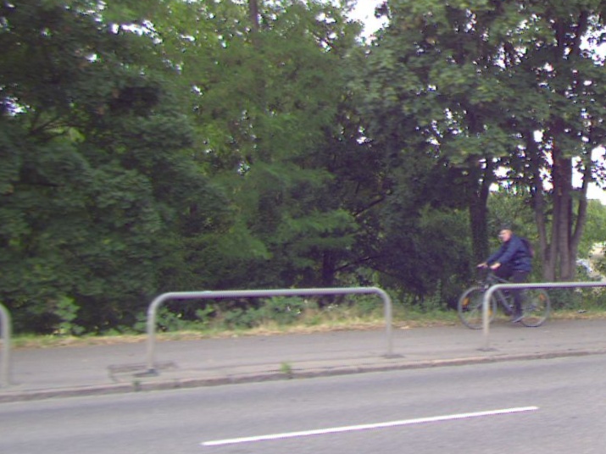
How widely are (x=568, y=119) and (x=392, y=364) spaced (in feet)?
21.0

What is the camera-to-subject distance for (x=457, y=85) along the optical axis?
13.2m

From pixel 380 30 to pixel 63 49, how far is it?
814 centimetres

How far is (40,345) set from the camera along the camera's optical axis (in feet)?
39.2

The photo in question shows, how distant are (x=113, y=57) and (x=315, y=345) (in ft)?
35.6

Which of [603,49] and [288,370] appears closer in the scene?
[288,370]

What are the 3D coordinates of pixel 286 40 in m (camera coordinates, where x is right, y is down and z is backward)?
(-0.36, -4.34, -20.57)

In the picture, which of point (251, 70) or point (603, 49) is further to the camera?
point (251, 70)

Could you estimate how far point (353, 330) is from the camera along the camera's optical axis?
12.7m

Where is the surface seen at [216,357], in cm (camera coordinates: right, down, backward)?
(-101, 153, -1048)

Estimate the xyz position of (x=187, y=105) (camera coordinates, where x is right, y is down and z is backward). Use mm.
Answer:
(-2507, -2632, -19516)

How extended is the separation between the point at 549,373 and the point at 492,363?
3.45 ft

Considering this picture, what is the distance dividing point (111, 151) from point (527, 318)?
28.5ft

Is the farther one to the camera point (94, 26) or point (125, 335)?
point (94, 26)

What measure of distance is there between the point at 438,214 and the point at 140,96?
2074 cm

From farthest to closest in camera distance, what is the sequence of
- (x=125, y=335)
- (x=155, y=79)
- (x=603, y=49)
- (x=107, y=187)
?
(x=155, y=79), (x=107, y=187), (x=603, y=49), (x=125, y=335)

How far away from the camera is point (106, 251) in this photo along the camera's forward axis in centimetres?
1581

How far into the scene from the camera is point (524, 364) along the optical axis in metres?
9.71

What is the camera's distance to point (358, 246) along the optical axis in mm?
35724

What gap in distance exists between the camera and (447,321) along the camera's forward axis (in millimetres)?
13813

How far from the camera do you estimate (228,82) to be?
63.6ft

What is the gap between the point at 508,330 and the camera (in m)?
12.4

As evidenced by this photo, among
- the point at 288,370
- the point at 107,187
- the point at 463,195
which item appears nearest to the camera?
the point at 288,370
